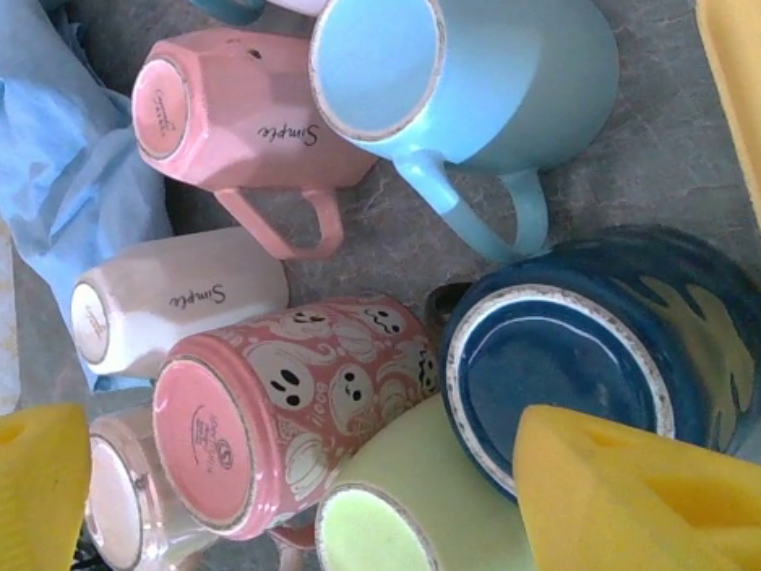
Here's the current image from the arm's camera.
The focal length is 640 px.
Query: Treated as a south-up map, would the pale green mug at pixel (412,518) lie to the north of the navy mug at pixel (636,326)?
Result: Yes
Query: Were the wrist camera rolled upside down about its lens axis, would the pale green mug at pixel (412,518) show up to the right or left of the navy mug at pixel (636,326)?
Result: Right
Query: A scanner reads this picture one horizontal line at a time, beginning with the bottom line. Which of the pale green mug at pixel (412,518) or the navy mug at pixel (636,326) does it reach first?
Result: The pale green mug
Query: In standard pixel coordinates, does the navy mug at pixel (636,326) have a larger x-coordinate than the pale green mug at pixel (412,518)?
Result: Yes
